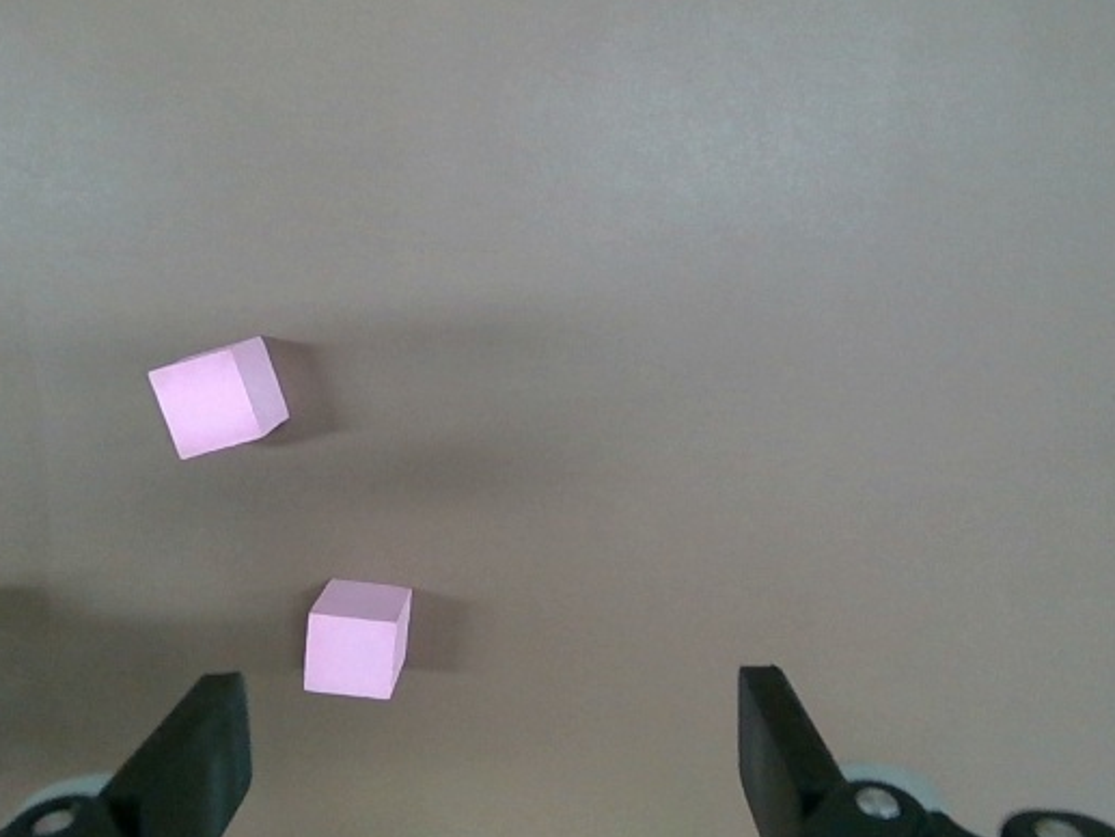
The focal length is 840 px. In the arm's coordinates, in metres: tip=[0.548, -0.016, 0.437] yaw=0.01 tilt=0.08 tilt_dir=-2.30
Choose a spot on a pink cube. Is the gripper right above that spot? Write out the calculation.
Pink cube: pixel (223, 400)
Spot straight below the gripper: (562, 352)
Error right in the image ≈ -0.220 m
Error up in the image ≈ -0.021 m
Image right, in the arm's axes = (cos(yaw), sin(yaw)) = (cos(0.01), sin(0.01)) = (1.000, 0.010)
Image up, in the arm's axes = (-sin(yaw), cos(yaw)) = (-0.010, 1.000)
Move = error right * image right + error up * image up = -0.220 * (1.000, 0.010) + (-0.021) * (-0.010, 1.000) = (-0.220, -0.023) m
New position = tip + move = (0.548, -0.016) + (-0.220, -0.023) = (0.328, -0.039) m
Length of the move = sqrt((-0.220)^2 + (-0.023)^2) = 0.221 m
Lined up (within 0.02 m)? 0.221 >= 0.02, so no
